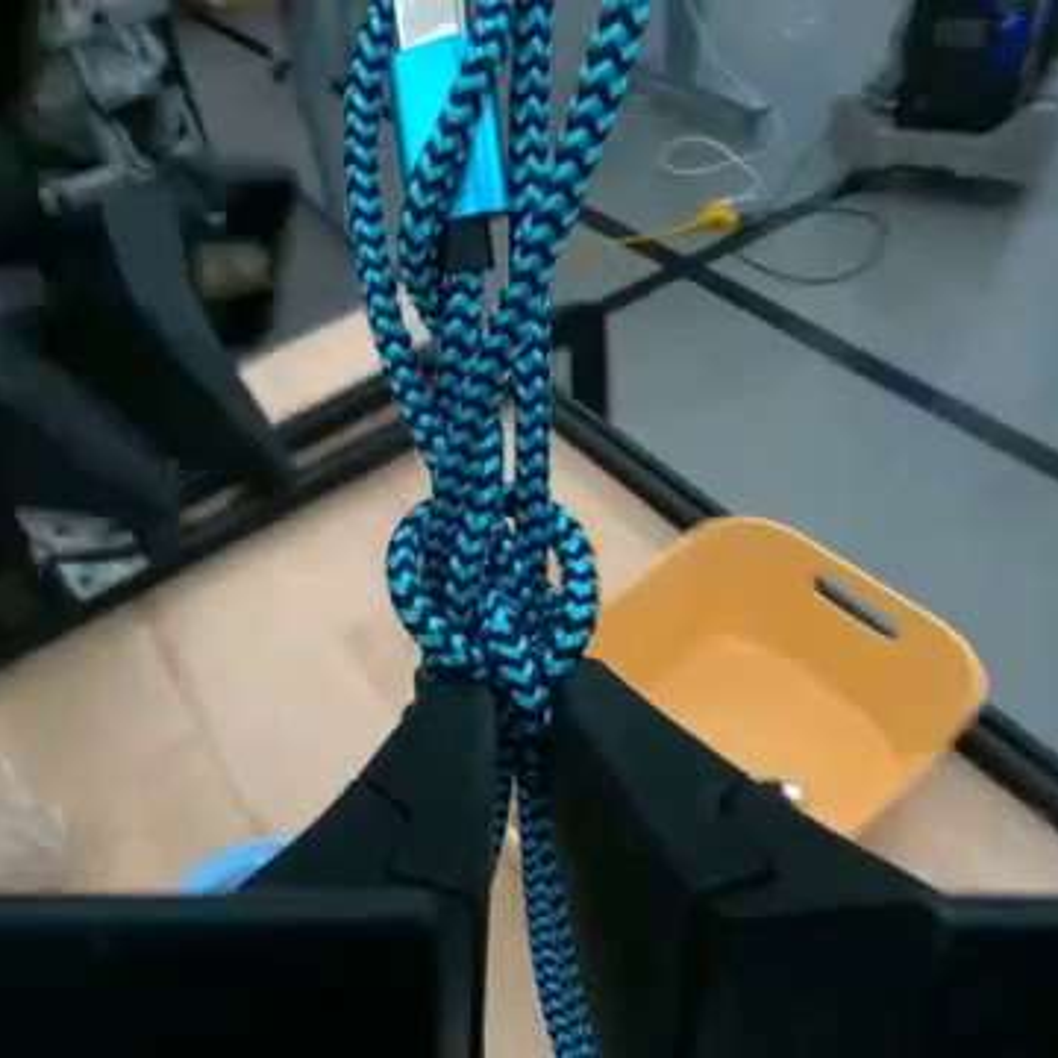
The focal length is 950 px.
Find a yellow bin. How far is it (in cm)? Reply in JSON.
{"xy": [789, 659], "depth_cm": 49.0}
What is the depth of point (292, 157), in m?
3.073
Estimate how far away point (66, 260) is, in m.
0.209
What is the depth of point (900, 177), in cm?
249.0
